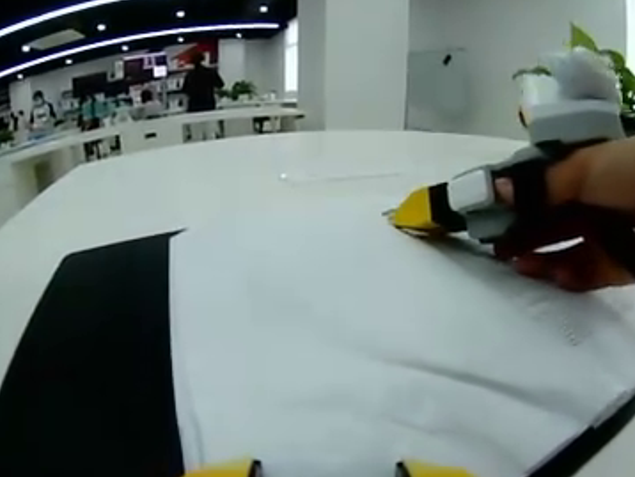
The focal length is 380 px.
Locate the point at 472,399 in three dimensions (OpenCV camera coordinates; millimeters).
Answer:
(64, 64, 133)

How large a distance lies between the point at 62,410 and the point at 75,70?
7.615m

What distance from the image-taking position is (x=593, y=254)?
0.201 metres

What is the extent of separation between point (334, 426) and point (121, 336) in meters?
0.134

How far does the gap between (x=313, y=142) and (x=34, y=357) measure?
0.773 metres

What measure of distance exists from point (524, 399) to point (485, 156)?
2.508 ft

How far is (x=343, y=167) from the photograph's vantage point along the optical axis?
586 mm

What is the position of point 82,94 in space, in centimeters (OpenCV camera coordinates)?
(-339.6, -223.9, 440.9)

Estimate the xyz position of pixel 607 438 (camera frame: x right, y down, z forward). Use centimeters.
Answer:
(12.9, 8.2, 10.9)

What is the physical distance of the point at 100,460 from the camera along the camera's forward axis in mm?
110

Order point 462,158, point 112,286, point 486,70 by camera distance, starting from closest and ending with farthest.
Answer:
point 112,286 < point 462,158 < point 486,70

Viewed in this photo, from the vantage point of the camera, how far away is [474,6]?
2729 millimetres

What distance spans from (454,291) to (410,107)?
3834mm

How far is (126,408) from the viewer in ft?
0.452

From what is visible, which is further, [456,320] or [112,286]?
[112,286]

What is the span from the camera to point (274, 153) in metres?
0.732

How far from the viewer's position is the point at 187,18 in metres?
5.651

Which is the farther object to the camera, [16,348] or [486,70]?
[486,70]

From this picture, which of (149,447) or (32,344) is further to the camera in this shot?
(32,344)

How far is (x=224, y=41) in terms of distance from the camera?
6280 millimetres

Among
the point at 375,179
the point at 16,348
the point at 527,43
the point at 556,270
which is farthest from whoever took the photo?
the point at 527,43

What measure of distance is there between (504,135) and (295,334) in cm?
310.6

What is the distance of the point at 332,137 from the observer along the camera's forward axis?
0.966m
